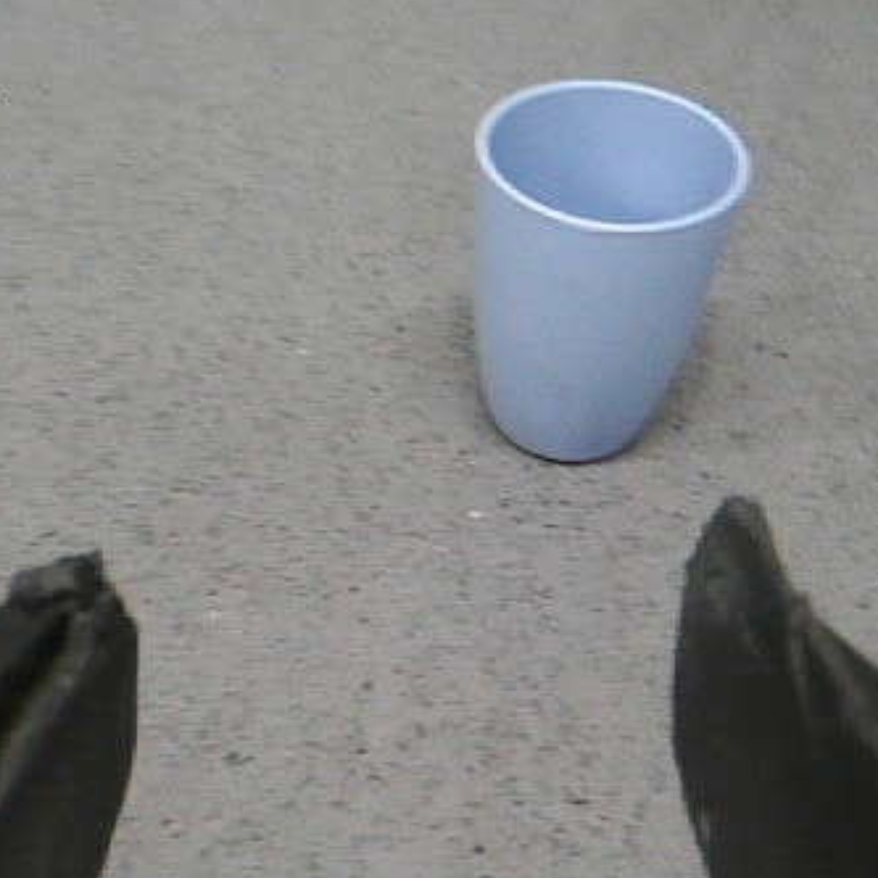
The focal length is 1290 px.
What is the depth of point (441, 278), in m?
0.497
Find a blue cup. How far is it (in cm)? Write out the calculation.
Position in the image: (610, 183)
Edge pixels: (613, 83), (613, 452)
Apparent size = 452 - 83 = 369 px
Actual size ≈ 11.8 cm
Distance from the camera = focal length · actual size / apparent size = 1290 · 11.8 / 369 = 41.3 cm
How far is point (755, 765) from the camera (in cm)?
9.9
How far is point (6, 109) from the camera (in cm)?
57.1
